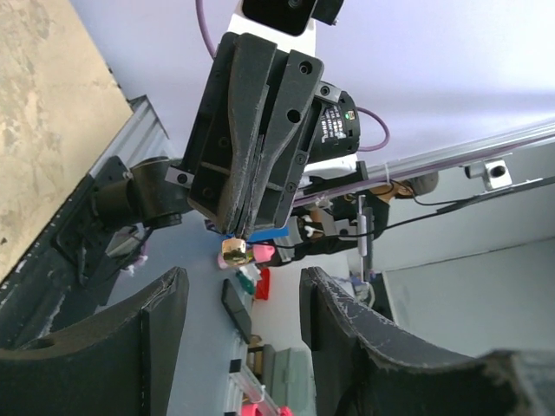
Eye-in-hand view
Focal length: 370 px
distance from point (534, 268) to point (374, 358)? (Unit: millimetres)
3503 millimetres
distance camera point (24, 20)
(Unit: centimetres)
46.8 centimetres
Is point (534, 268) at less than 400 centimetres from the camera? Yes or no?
Yes
